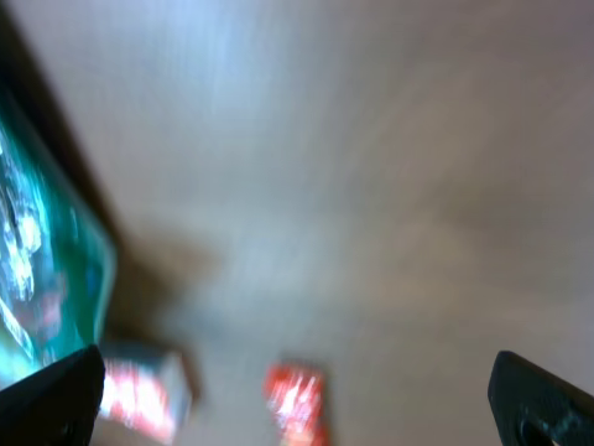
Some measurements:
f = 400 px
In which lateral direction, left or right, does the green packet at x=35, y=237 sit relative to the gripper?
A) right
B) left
B) left
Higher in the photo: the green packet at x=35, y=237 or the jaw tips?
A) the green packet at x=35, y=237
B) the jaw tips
A) the green packet at x=35, y=237
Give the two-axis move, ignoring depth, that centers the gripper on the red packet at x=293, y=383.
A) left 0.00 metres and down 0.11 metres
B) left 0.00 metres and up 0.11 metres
A) left 0.00 metres and down 0.11 metres
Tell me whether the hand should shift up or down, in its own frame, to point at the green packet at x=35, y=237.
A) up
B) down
B) down
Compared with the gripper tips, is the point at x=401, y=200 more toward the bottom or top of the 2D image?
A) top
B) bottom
A) top
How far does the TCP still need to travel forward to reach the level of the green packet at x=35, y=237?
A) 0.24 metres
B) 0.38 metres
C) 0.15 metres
C) 0.15 metres
